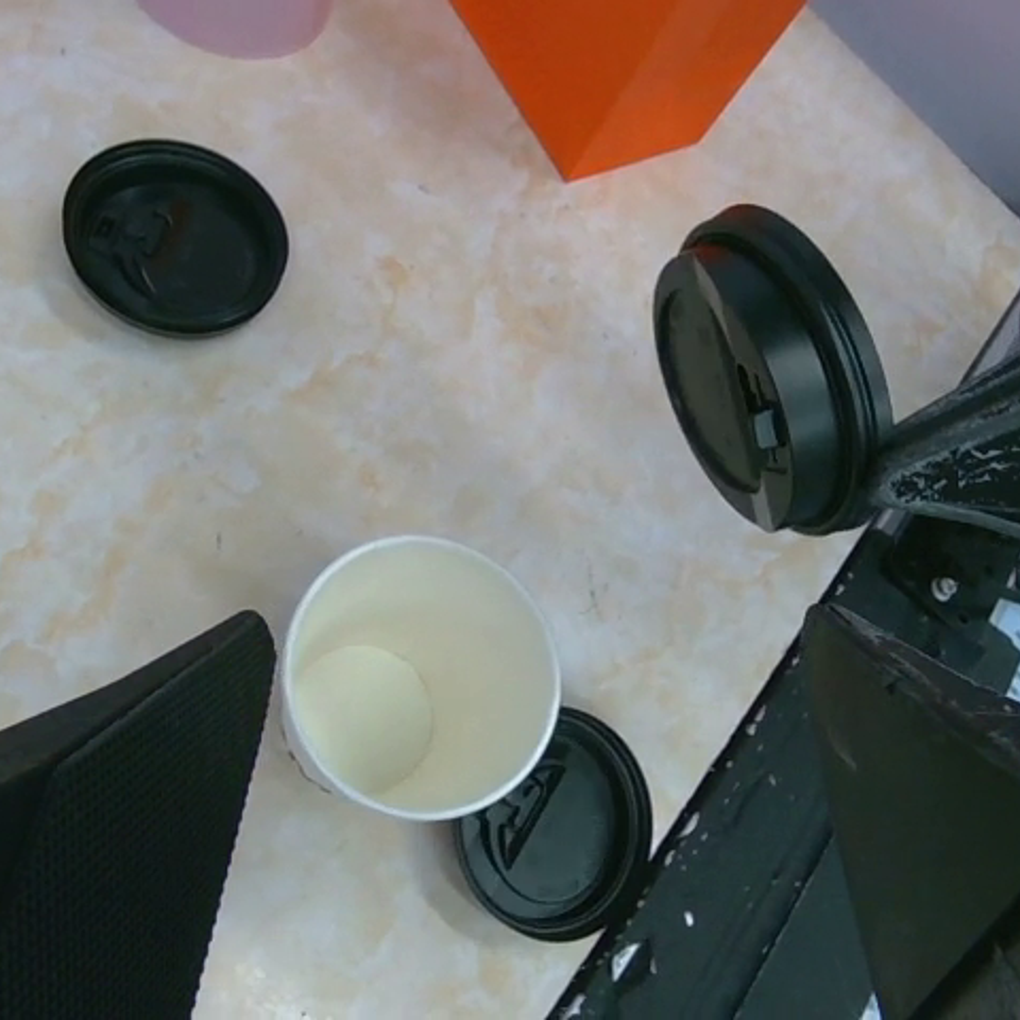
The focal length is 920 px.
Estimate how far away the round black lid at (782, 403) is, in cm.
22.9
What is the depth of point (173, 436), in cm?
39.2
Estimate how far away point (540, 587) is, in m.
0.432
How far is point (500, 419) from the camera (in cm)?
45.6
